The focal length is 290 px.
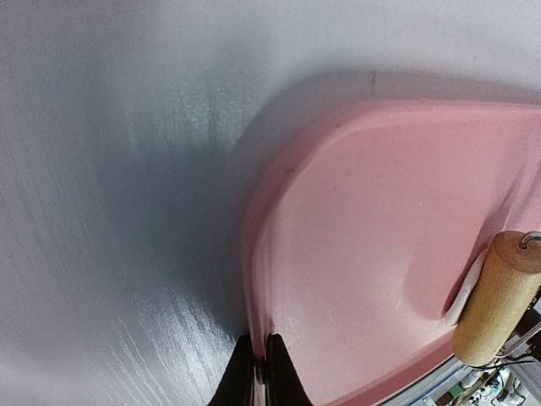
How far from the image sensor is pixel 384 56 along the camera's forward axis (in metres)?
0.068

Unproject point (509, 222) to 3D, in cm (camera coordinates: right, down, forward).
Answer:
(16.9, 1.7, 14.8)

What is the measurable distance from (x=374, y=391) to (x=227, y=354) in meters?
0.166

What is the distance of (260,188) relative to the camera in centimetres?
7.2

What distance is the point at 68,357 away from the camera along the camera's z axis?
0.238 ft

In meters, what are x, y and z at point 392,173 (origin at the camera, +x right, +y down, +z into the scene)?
(0.043, -0.008, 0.089)

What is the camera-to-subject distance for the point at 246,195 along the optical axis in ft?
0.234

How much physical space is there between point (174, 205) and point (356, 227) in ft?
0.199

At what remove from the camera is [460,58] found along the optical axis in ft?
0.254

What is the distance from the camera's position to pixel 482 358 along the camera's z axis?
14.1 centimetres

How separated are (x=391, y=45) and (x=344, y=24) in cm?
1.7

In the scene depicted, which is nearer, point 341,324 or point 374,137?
point 374,137

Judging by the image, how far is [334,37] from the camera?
0.061 meters

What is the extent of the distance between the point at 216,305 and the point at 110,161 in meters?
0.053

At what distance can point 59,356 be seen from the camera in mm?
71

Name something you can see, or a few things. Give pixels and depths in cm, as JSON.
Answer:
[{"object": "pink tray", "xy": [363, 255], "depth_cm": 10.3}]

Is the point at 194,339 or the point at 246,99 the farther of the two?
the point at 194,339

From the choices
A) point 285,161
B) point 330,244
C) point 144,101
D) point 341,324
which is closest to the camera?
point 144,101
